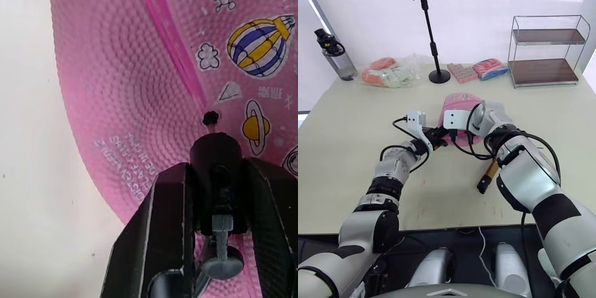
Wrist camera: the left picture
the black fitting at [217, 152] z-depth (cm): 9.3
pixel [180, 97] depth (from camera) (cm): 10.5
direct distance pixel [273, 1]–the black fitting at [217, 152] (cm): 4.6
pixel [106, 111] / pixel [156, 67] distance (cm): 2.0
